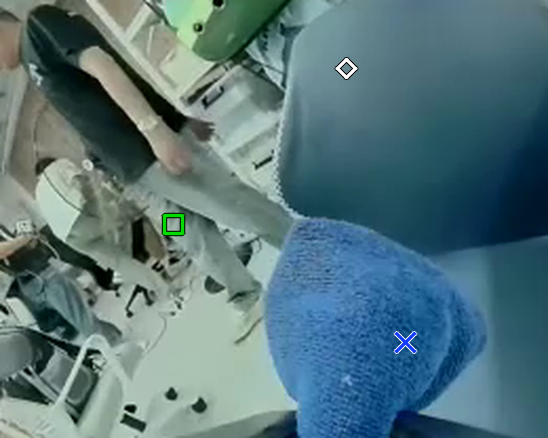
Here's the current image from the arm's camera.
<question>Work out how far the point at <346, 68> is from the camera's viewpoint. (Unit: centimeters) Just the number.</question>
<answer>37.5</answer>
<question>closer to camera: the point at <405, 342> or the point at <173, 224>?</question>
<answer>point at <405, 342></answer>
